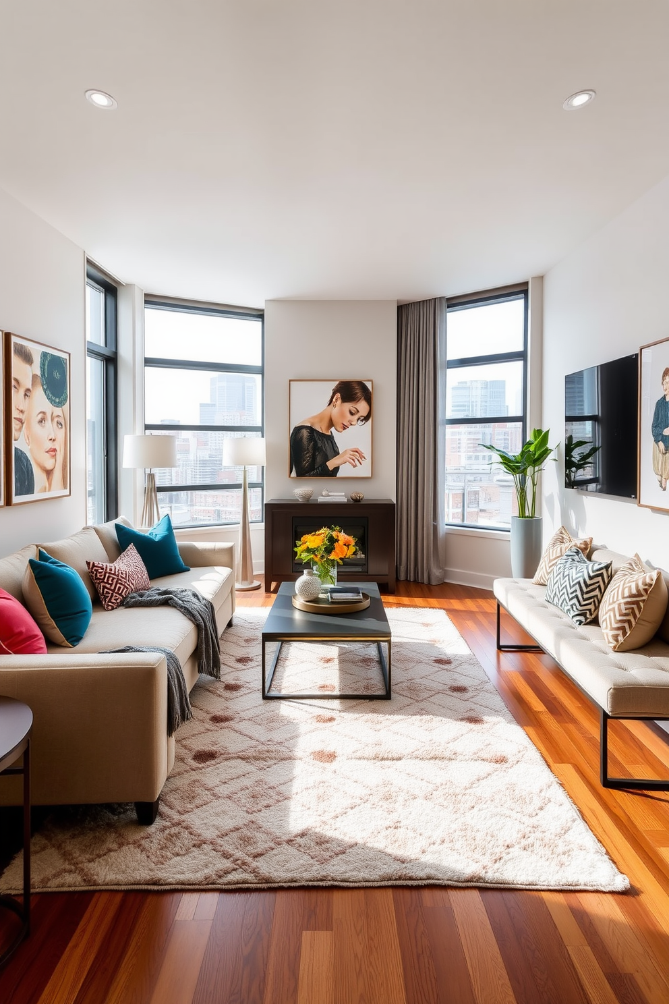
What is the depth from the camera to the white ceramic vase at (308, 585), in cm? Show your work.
Edge pixels: (308, 569), (308, 600)
Real size parallel to the image plane ~ 18.4 cm
Apparent size = 600 - 569 = 31 px
Focal length ~ 600 px
Depth = focal length * real size / apparent size = 600 * 18.4 / 31 = 356.1 cm
